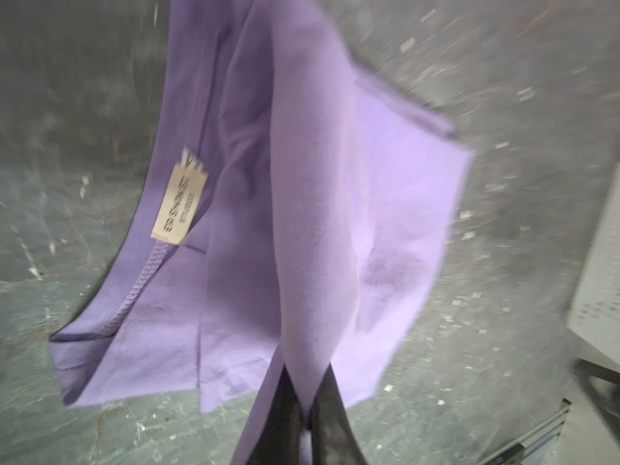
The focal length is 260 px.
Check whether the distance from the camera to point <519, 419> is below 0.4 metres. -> no
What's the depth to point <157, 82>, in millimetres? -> 122 millimetres
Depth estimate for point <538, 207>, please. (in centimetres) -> 32.8 centimetres
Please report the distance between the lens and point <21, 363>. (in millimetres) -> 127 millimetres
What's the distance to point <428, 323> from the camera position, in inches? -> 10.9 inches
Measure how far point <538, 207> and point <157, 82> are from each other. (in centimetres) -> 41.8 centimetres
